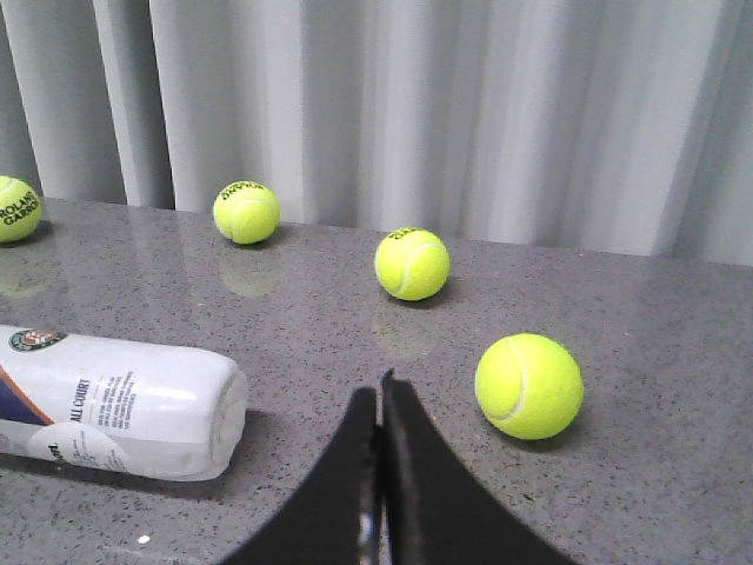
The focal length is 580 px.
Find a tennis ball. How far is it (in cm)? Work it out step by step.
Location: (530, 385)
Opposite edges: (475, 386), (582, 386)
Size in pixels = 582 - 475 = 107 px
Actual size ≈ 6.6 cm
Depth = focal length * actual size / size in pixels = 580 * 6.6 / 107 = 35.8 cm
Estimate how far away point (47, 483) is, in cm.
33.7
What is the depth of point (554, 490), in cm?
34.4
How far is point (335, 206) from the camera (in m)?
0.699
